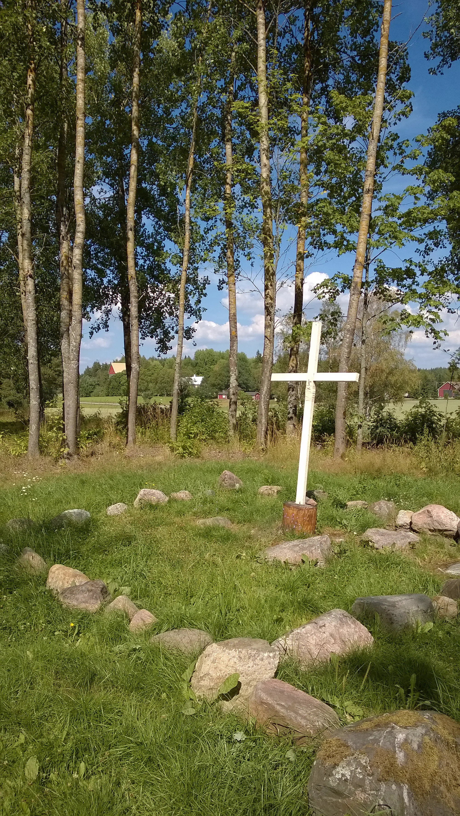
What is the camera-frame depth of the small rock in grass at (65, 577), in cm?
417.2
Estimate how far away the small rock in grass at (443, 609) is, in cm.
370.7
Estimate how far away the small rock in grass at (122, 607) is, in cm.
377.5
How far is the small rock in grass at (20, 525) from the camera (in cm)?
548.4
